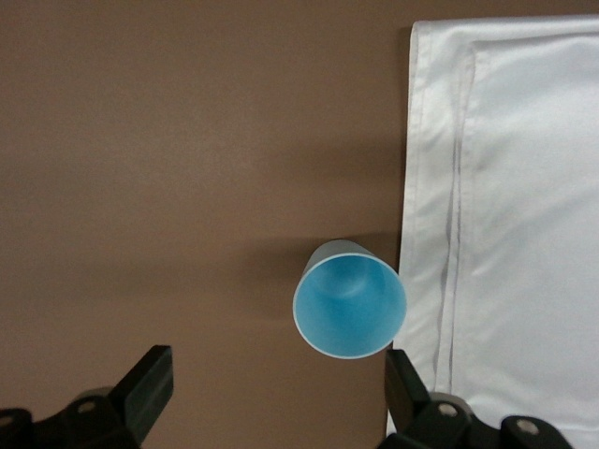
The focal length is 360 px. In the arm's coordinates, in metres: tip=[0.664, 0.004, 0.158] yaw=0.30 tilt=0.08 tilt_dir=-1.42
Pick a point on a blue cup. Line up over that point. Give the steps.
Blue cup: at (350, 295)
Where the gripper would land: (293, 268)
Error right in the picture ≈ 0.051 m
Error up in the picture ≈ -0.024 m
Picture right, in the arm's axes = (cos(yaw), sin(yaw)) = (cos(0.30), sin(0.30)) = (0.955, 0.296)
Picture up, in the arm's axes = (-sin(yaw), cos(yaw)) = (-0.296, 0.955)
Move = error right × picture right + error up × picture up = 0.051 × (0.955, 0.296) + (-0.024) × (-0.296, 0.955) = (0.056, -0.008) m
New position = tip + move = (0.664, 0.004) + (0.056, -0.008) = (0.720, -0.004) m
Distance to move = √(0.056² + (-0.008)²) = 0.057 m
Already lined up (within 0.02 m)? 0.057 ≥ 0.02, so no
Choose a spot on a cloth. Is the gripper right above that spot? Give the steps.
Cloth: at (500, 256)
Where the gripper would land: (293, 268)
Error right in the picture ≈ 0.183 m
Error up in the picture ≈ 0.008 m
Picture right, in the arm's axes = (cos(yaw), sin(yaw)) = (cos(0.30), sin(0.30)) = (0.955, 0.296)
Picture up, in the arm's axes = (-sin(yaw), cos(yaw)) = (-0.296, 0.955)
Move = error right × picture right + error up × picture up = 0.183 × (0.955, 0.296) + 0.008 × (-0.296, 0.955) = (0.172, 0.062) m
New position = tip + move = (0.664, 0.004) + (0.172, 0.062) = (0.836, 0.066) m
Distance to move = √(0.172² + 0.062²) = 0.183 m
Lined up (within 0.02 m)? 0.183 ≥ 0.02, so no
